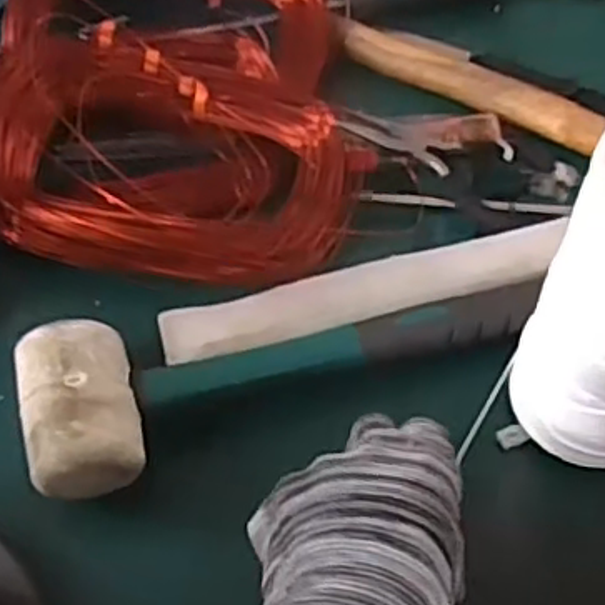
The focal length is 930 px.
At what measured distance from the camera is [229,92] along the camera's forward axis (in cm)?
51.6

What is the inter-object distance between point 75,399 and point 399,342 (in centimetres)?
14.3

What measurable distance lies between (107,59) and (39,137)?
0.189 ft

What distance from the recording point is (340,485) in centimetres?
33.4

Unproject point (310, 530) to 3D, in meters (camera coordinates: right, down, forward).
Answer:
(0.003, 0.081, 0.324)

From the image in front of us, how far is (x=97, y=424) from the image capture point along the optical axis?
1.261 ft

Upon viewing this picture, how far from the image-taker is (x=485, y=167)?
1.654ft

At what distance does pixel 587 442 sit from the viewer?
38.7cm

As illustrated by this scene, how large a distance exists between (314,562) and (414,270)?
0.584ft

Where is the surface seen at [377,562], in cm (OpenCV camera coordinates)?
(2.5, 8.8, 30.6)

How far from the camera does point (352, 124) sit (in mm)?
506

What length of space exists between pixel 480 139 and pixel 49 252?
235mm

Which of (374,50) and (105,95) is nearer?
(105,95)

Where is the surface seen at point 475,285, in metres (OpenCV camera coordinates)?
(0.082, -0.007, 0.435)

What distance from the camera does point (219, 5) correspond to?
24.07 inches

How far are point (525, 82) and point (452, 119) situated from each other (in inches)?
1.73

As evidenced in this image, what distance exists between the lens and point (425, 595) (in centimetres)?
30.5

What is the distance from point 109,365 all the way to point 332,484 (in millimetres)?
125

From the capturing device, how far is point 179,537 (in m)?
0.458
